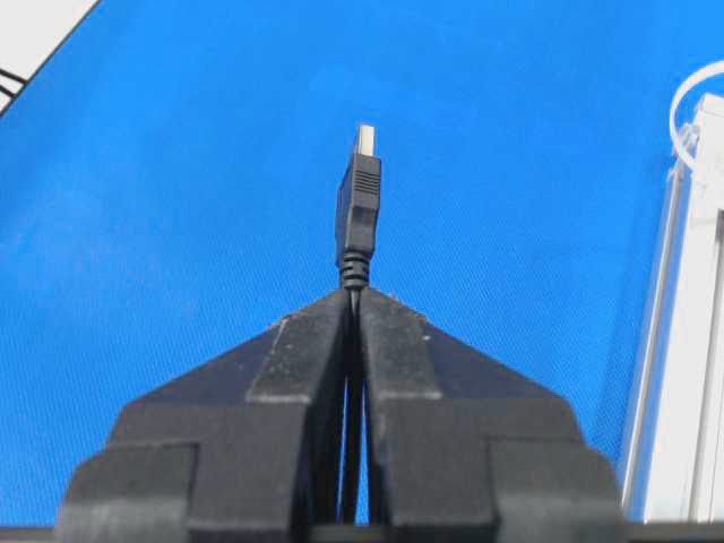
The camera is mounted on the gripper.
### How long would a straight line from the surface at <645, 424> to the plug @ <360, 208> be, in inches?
5.3

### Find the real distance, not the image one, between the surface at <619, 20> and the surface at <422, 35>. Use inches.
3.9

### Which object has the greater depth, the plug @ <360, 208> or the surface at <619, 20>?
surface at <619, 20>

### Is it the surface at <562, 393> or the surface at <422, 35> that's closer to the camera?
surface at <562, 393>

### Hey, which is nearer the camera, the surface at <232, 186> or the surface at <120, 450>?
surface at <120, 450>

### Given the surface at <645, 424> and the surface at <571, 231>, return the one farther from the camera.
surface at <571, 231>

